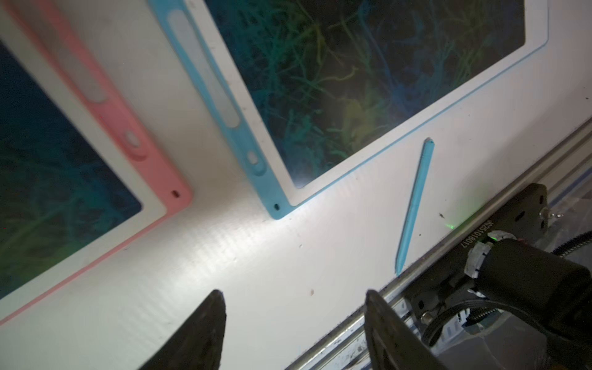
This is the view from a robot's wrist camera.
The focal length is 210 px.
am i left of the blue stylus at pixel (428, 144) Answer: yes
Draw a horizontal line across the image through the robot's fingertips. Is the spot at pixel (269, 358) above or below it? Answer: below
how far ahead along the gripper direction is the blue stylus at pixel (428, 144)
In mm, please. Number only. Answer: 104
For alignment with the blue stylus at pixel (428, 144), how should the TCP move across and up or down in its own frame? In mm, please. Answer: right 111, up 38
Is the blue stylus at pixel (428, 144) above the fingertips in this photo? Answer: yes
